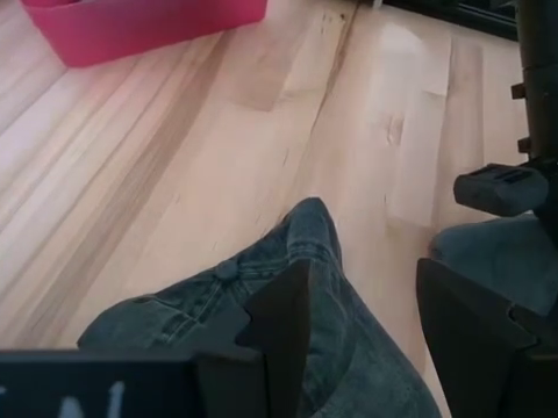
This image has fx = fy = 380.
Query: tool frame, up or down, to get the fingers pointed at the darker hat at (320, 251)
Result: Down
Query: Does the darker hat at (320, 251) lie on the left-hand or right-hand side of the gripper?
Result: Left
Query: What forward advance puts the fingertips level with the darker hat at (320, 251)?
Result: Roughly 5.2 in
